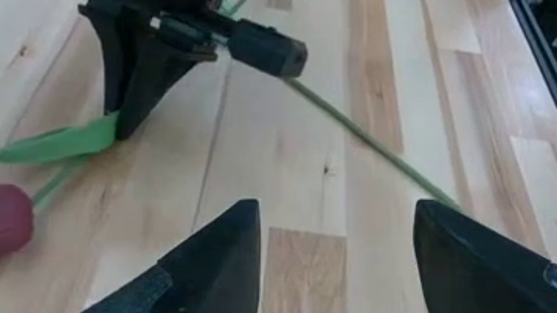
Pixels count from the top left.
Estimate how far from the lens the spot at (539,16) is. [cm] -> 66.8 centimetres.
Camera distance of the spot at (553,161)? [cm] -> 37.2 centimetres.
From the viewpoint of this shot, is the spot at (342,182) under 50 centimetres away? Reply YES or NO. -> YES.
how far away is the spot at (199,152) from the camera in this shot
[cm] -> 32.7 centimetres.
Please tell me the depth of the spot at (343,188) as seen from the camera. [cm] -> 32.7 centimetres.
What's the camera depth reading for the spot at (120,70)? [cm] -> 30.0 centimetres.
